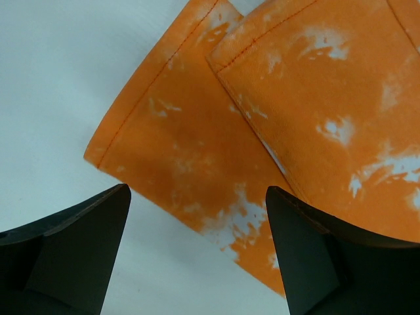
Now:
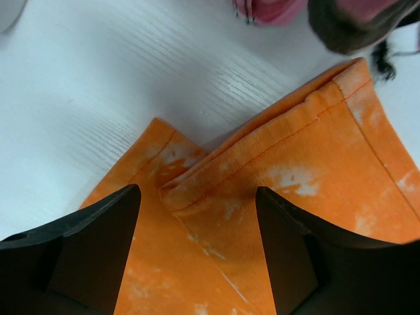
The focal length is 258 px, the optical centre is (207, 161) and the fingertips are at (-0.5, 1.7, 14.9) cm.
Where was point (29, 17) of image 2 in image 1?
out of view
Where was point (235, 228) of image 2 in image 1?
[277, 83]
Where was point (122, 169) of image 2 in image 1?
[173, 34]
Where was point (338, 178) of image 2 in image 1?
[365, 44]
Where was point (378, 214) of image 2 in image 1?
[403, 83]
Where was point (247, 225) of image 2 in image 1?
[287, 81]
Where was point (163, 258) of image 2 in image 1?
[206, 130]
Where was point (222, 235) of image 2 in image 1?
[265, 88]
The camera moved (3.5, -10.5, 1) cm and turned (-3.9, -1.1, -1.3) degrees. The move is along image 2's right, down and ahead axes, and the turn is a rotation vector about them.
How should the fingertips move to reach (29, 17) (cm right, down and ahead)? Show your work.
In image 1: out of view, so can't triangulate
Depth by eye ~ 13.1 cm
Right of the camera ~ -9.2 cm
Down from the camera ~ -7.5 cm
From the fingertips = (right, down, depth) - fingertips = (-9.2, -7.5, 13.1) - (-0.5, 1.7, 14.9) = (-8.7, -9.2, -1.8) cm
Is that point where the fingertips would close? no
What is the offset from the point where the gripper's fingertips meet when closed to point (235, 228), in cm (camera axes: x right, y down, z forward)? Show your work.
In image 1: (277, 83)
Lens distortion: small
Corrected for the turn = (277, 83) rotated by (3.9, 1.1, 1.3) degrees = (286, 65)
Disparity in y = 65 - 228 = -163 px
Pixels from centre = 65 - 161 = -96 px
Depth = (focal length * move down - pixels from centre * move ahead) / disparity = (258 * (-10.5) - (-96) * 1) / (-163) = (-2709 - (-96)) / (-163) = -2613 / (-163) = 16.0 cm
Right of the camera = (x - centre x) * depth / focal length = (235 - 207) * 16.0 / 258 = 1.7 cm
Down from the camera = (y - centre y) * depth / focal length = (228 - 161) * 16.0 / 258 = 4.2 cm
From the fingertips = (right, down, depth) - fingertips = (1.7, 4.2, 16.0) - (-0.5, 1.7, 14.9) = (2.2, 2.5, 1.1) cm
Is that point where the fingertips would close? no
